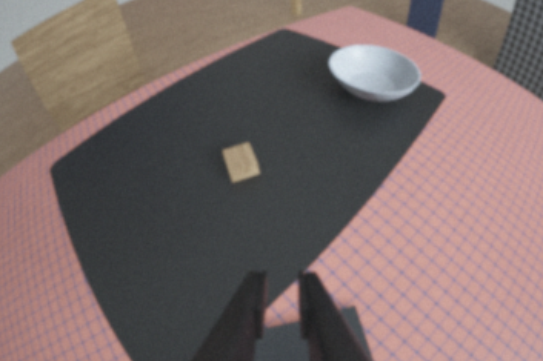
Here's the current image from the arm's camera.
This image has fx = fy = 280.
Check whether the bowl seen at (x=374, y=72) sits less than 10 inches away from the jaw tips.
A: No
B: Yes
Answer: A
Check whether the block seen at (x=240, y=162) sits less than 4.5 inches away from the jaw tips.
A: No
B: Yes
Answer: A
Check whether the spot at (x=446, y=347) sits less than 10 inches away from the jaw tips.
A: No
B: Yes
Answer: B
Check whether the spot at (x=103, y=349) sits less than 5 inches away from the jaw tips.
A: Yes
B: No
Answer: B
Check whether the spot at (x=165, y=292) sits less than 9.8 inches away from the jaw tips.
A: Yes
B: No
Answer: A
